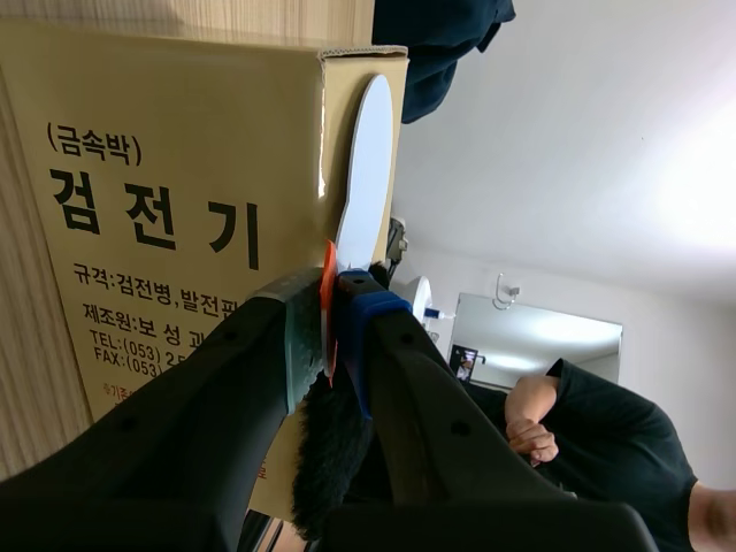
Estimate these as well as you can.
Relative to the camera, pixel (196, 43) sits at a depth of 0.112 meters.
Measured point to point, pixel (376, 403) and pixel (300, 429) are 0.070 meters apart.
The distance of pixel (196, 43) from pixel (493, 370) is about 3.320 meters.
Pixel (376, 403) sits 0.096 meters from the camera.
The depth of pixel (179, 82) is 0.115 meters.
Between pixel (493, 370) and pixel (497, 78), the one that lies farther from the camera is pixel (493, 370).
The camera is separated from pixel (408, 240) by 2.632 meters.
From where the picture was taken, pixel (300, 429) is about 0.156 meters away.
